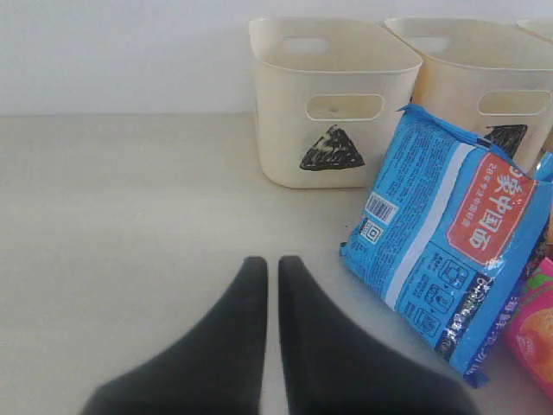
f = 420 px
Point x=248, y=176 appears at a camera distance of 52.3 cm.
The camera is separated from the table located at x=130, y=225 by 43.7 cm.
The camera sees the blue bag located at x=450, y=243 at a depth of 28.6 cm.
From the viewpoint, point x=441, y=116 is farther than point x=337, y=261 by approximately 8.8 cm.
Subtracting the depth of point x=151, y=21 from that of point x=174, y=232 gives -17.0 cm.
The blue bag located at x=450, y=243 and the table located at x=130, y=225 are 30.5 cm apart.
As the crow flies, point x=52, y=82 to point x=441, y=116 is 53.9 cm.
